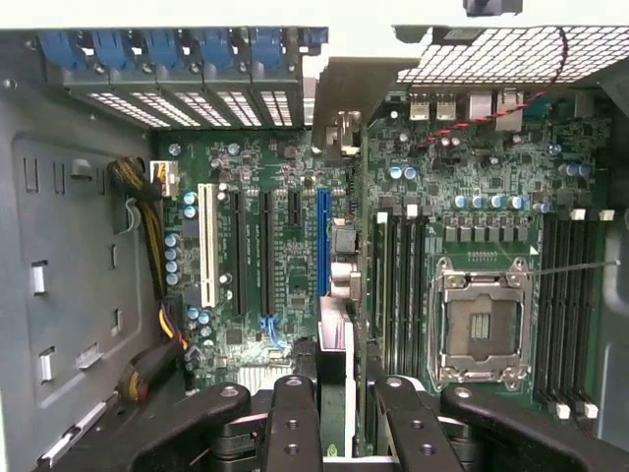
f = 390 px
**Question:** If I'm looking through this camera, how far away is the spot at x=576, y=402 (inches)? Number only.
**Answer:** 10.9

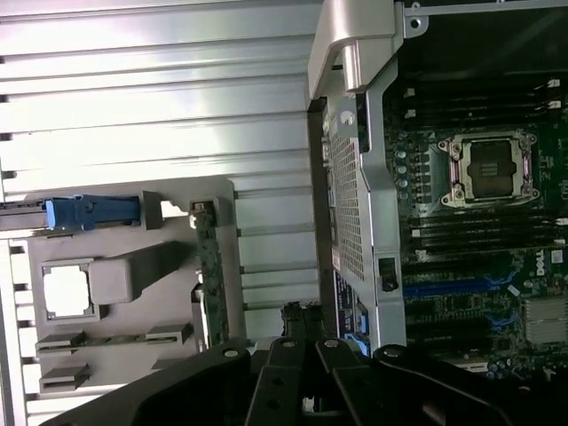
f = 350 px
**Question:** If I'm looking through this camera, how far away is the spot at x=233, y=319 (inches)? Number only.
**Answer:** 14.5

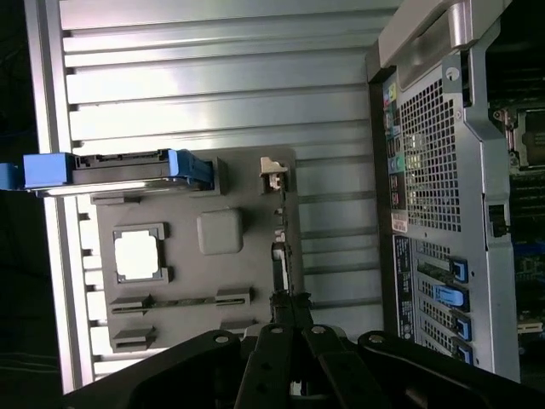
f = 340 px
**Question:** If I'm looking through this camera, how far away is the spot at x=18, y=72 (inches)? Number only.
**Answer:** 47.2

